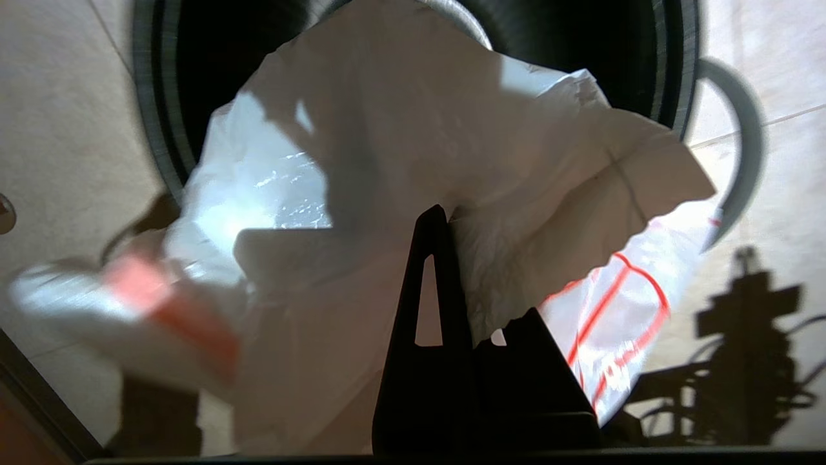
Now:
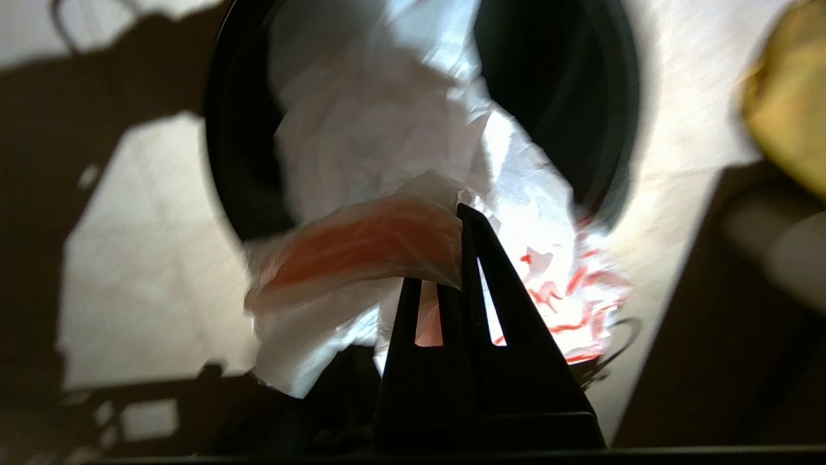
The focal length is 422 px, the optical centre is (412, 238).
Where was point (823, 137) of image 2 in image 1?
out of view
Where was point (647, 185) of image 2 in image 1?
[786, 126]
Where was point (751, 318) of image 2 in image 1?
out of view
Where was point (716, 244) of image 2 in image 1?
out of view
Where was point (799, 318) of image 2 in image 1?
out of view
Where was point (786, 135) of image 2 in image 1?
out of view
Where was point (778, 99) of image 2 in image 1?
out of view
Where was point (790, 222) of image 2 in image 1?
out of view
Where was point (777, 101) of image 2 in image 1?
out of view
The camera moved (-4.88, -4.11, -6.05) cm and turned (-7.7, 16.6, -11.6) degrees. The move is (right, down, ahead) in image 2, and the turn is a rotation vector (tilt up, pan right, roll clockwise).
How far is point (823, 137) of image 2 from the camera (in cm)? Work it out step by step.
In image 1: out of view, so can't triangulate
Depth ≈ 51.4 cm
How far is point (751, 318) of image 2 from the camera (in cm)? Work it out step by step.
In image 1: out of view, so can't triangulate
Depth ≈ 86.9 cm
